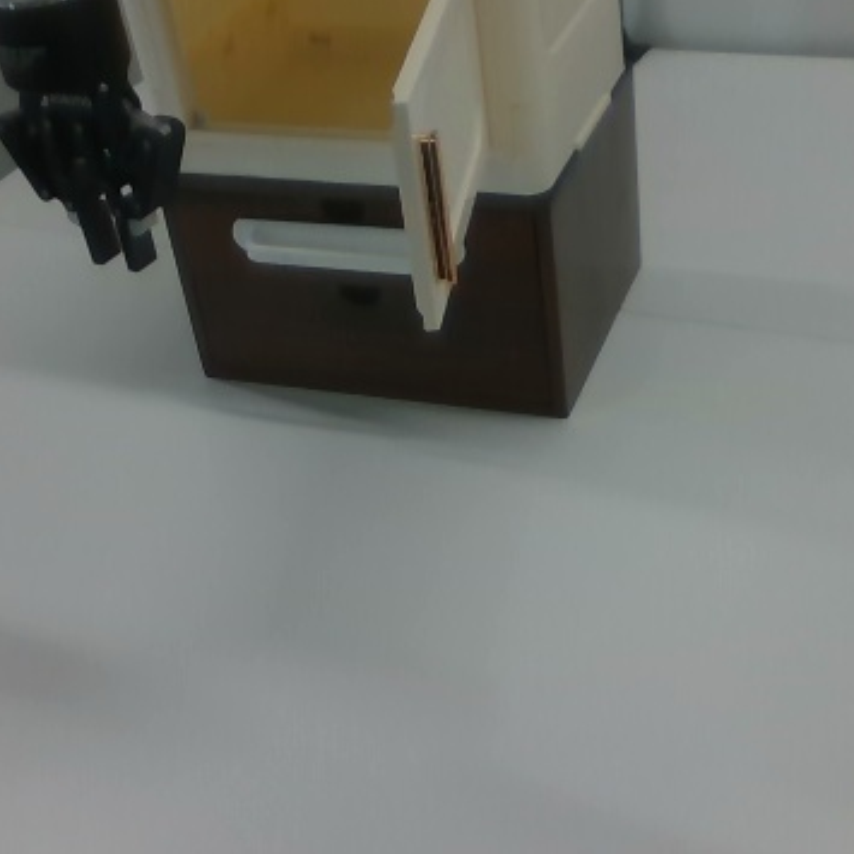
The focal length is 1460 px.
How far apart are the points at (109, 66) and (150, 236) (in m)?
0.114
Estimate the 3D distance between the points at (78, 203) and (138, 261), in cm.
5.1
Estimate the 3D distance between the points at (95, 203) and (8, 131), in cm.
6.8
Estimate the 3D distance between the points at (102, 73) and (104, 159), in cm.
5.5
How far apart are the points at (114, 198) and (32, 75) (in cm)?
9.1
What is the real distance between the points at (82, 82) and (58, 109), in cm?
4.5
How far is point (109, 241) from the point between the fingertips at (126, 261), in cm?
1.8
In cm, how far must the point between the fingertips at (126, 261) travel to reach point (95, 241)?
2.3
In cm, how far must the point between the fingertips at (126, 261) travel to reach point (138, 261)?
2.3
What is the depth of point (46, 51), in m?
0.815
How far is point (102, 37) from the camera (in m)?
0.827
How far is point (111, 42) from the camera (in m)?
0.834
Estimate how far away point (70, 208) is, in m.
0.907
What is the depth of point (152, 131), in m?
0.838
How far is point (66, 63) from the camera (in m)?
0.820
